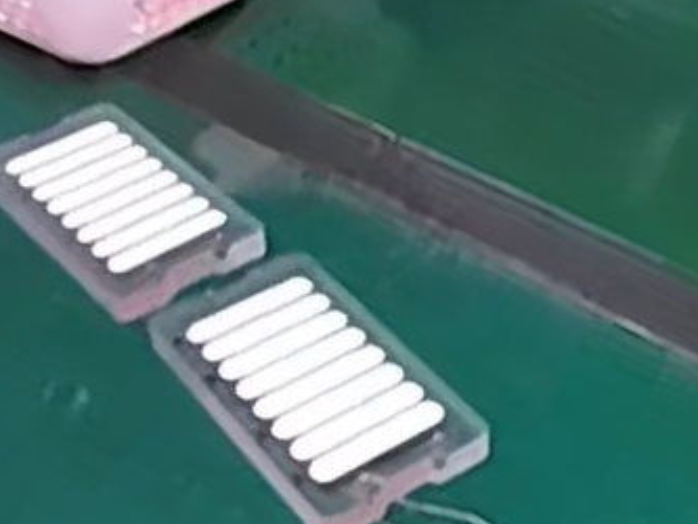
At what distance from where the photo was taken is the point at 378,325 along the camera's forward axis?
562mm

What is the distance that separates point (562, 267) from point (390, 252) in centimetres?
6.8

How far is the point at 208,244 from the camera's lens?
0.607m

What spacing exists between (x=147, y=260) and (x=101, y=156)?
69 mm

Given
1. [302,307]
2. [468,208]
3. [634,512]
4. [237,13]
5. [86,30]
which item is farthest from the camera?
[237,13]

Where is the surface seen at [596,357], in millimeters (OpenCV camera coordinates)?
(90, 35, 548)

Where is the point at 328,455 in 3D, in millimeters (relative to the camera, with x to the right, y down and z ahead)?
(-7, 65, 517)

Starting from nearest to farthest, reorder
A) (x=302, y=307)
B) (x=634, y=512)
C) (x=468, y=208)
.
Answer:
1. (x=634, y=512)
2. (x=302, y=307)
3. (x=468, y=208)

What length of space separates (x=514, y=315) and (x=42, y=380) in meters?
0.176

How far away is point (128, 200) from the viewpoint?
0.623 m

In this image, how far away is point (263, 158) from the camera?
2.226 ft

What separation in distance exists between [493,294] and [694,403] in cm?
8.9

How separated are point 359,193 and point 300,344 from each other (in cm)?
11.1

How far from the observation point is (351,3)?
0.841m

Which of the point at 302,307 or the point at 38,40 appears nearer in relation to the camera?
the point at 302,307

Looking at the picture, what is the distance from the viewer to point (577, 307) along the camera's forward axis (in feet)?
1.871

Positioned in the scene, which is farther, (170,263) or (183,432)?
(170,263)

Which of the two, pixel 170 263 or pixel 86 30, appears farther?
pixel 86 30

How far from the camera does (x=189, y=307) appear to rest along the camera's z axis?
57.7 centimetres

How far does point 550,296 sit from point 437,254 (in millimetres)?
53

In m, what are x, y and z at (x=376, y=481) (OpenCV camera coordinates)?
(0.009, 0.073, 0.509)

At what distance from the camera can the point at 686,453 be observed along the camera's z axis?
51.9 cm

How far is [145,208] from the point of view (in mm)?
619
